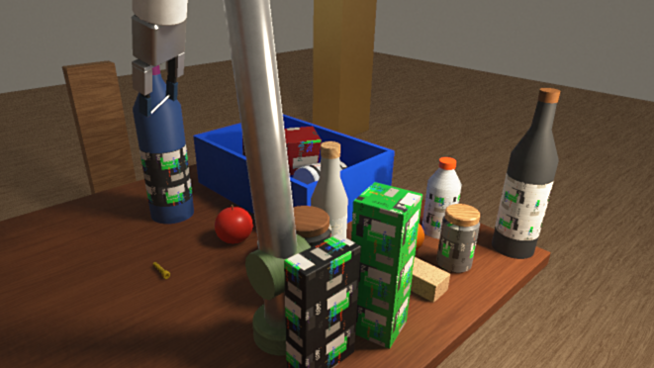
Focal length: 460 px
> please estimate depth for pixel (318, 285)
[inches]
20.4 inches.
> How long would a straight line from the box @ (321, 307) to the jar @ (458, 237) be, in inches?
12.7 inches.
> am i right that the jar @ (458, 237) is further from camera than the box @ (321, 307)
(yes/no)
Yes.
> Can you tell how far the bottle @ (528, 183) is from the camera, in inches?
30.6 inches.
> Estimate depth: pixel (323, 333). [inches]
22.0 inches.
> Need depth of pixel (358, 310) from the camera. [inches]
25.1 inches.
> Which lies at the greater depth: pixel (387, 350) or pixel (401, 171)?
Pixel (401, 171).
